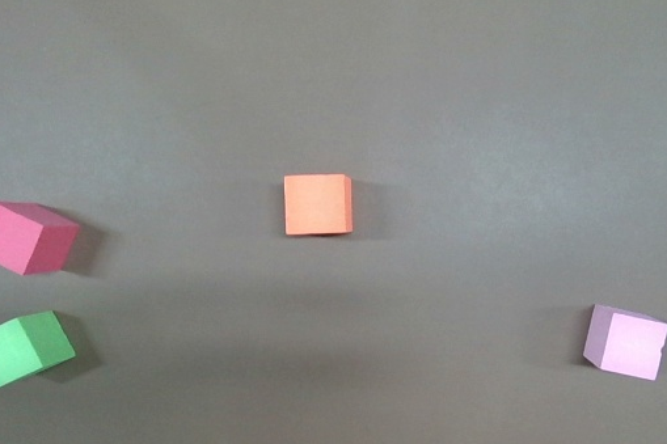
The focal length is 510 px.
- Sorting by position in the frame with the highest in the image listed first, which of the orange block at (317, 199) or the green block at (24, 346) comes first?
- the orange block
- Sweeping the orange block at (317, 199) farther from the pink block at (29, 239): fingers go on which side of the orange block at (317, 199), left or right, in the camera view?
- left
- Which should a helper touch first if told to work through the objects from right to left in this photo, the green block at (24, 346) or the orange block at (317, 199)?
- the orange block
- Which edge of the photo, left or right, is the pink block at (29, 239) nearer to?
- left
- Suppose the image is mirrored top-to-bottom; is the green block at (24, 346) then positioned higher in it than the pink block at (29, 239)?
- yes
